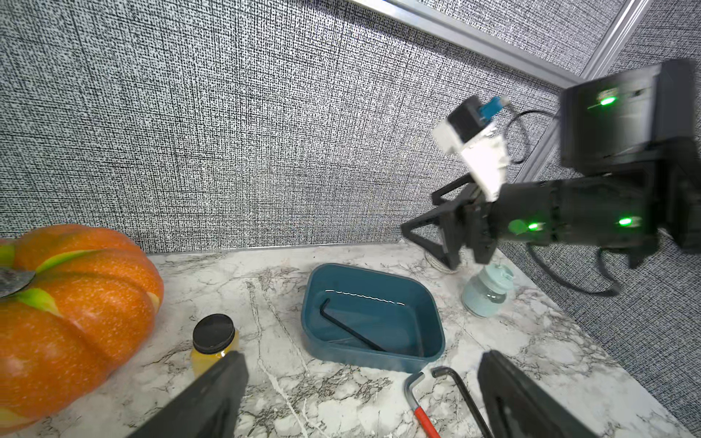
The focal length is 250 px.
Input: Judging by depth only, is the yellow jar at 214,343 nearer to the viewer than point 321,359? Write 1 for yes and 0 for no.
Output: 1
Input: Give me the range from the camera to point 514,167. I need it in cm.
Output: 76.5 centimetres
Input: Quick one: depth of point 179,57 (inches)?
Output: 14.4 inches
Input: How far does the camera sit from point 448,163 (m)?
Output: 0.659 metres
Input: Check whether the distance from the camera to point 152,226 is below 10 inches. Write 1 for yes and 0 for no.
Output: 0
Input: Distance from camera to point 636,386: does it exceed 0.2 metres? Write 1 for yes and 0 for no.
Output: 1
